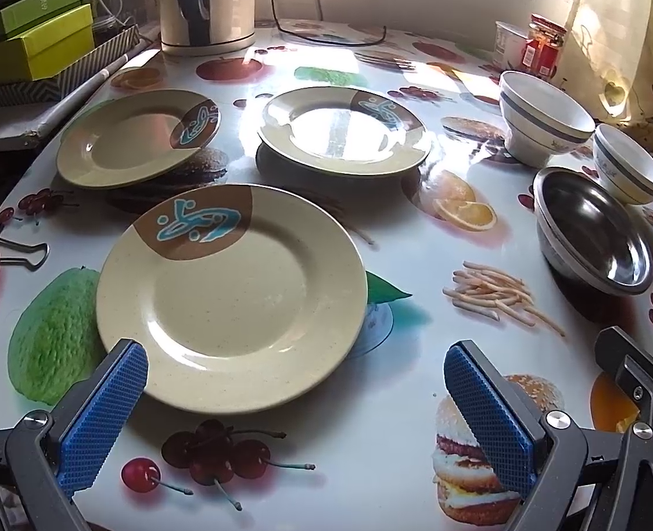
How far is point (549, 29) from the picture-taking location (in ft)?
1.237

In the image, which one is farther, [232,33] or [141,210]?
[232,33]

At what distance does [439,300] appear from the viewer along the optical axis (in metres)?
0.204

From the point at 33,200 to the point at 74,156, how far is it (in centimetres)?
5.1

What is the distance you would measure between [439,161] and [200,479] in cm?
29.0

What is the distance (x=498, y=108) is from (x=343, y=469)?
1.478 feet

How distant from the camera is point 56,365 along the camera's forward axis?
5.76 inches

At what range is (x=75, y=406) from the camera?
6.6 cm

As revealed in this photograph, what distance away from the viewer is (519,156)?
1.027 ft

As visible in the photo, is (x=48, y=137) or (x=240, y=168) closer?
(x=240, y=168)

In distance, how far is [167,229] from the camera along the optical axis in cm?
20.2

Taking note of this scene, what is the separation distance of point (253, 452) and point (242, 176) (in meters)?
0.188

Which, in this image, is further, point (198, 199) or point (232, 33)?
point (232, 33)

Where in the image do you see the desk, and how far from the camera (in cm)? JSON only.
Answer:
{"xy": [388, 479], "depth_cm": 14.0}

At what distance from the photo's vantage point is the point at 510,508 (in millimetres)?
130

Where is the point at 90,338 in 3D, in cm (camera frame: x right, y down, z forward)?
(-12.7, 4.2, 16.1)

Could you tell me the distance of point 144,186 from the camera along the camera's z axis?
9.24 inches

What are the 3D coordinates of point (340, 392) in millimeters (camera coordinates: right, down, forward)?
(7, 61, 164)
